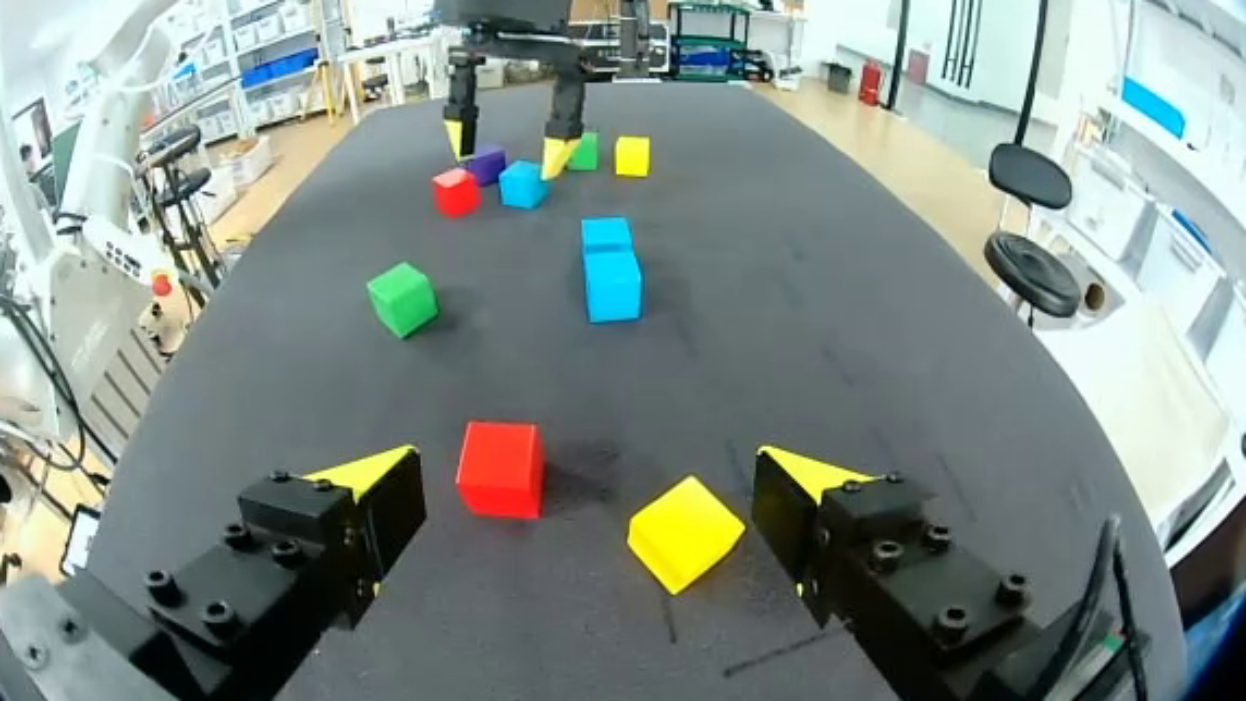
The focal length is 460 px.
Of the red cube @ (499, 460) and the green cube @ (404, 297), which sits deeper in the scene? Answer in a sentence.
That's the green cube.

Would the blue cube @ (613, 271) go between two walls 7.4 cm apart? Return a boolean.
True

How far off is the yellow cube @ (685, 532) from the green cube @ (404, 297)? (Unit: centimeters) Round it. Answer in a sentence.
It comes to 20 cm.

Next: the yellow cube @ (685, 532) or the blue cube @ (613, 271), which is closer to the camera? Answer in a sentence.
The closer one is the yellow cube.

